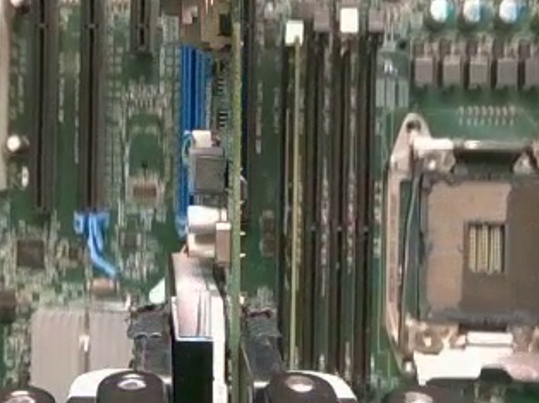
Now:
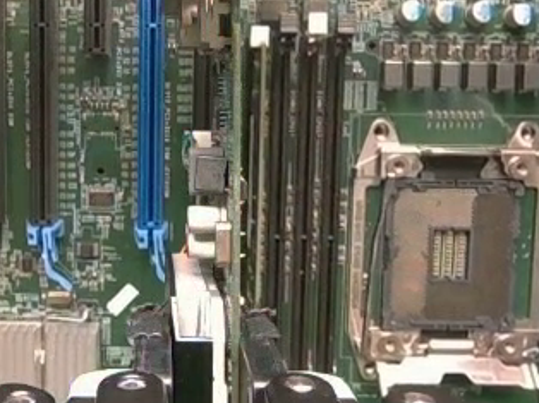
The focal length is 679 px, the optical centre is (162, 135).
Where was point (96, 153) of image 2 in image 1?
[141, 148]
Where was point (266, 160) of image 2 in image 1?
[302, 155]
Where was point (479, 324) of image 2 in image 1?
[518, 319]
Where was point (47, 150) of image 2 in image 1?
[94, 144]
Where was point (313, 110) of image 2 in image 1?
[346, 107]
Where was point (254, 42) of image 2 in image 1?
[288, 42]
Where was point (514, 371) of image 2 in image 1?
out of view
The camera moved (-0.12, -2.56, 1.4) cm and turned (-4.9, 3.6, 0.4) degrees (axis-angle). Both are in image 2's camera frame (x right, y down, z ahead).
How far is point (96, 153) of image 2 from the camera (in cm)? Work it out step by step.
Match in image 1: (141, 148)
Lens distortion: small
Without the rotation = (141, 148) rotated by (4.9, -3.6, -0.4) degrees = (98, 90)
Disparity in y = 90 − 153 = -63 px
Pixels from centre = 90 − 135 = -45 px
Depth = (focal length × move down − pixels from centre × move ahead) / disparity = (679 × (-2.56) − (-45) × 1.4) / (-63) = (-1738.24 − (-63)) / (-63) = -1675.24 / (-63) = 26.6 cm
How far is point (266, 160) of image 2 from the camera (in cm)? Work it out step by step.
Match in image 1: (302, 155)
Lens distortion: small
Without the rotation = (302, 155) rotated by (4.9, -3.6, -0.4) degrees = (258, 96)
Disparity in y = 96 − 160 = -64 px
Pixels from centre = 96 − 135 = -39 px
Depth = (focal length × move down − pixels from centre × move ahead) / disparity = (679 × (-2.56) − (-39) × 1.4) / (-64) = (-1738.24 − (-54.6)) / (-64) = -1683.64 / (-64) = 26.3 cm
